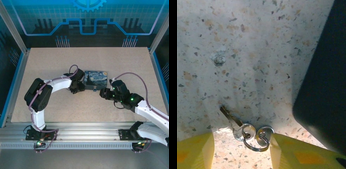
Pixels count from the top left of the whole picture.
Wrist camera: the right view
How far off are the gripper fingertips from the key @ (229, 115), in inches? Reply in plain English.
The key @ (229, 115) lies roughly 0.7 inches from the fingertips.

